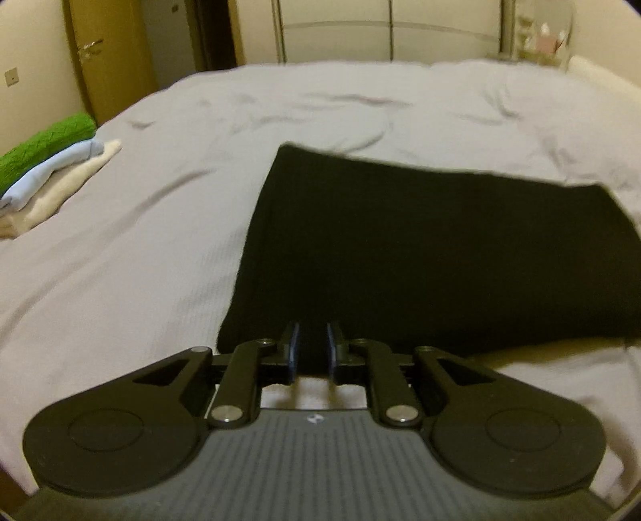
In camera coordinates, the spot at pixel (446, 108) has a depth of 54 centimeters.
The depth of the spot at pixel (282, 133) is 46 centimeters.
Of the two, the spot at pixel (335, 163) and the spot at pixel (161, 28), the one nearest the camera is the spot at pixel (335, 163).
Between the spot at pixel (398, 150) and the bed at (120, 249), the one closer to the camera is the bed at (120, 249).
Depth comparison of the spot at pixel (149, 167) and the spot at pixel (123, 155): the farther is the spot at pixel (123, 155).
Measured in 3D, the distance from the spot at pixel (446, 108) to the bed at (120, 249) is 63 centimeters.
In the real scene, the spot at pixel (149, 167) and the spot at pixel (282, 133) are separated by 22 centimeters, point to point.
